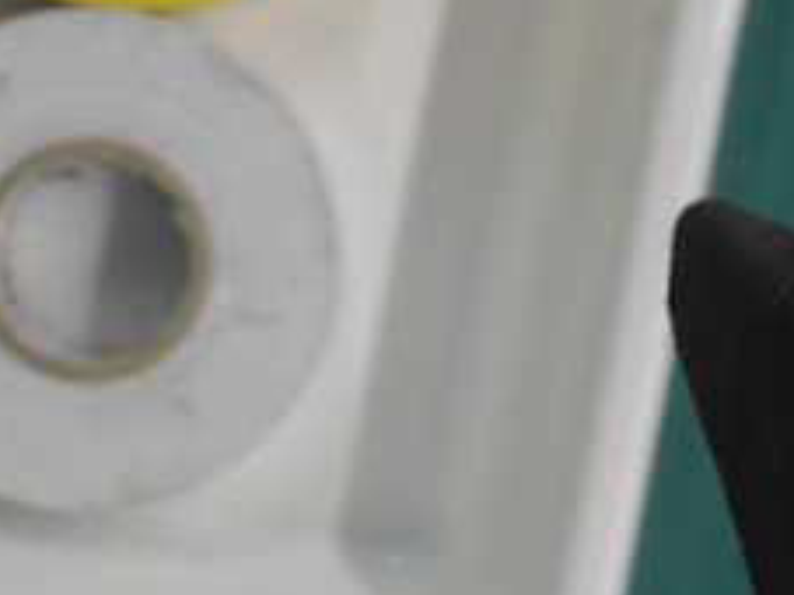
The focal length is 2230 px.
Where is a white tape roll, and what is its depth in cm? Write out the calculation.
Location: (85, 201)
Opposite edges: (78, 13), (114, 505)
Size in the image = sqrt((114 - 78)^2 + (505 - 13)^2) = 493 px
Actual size: about 7.5 cm
Distance from the camera = focal length * actual size / size in the image = 2230 * 7.5 / 493 = 33.9 cm
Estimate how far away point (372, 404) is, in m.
0.358
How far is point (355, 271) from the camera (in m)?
0.358
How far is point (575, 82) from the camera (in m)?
0.344
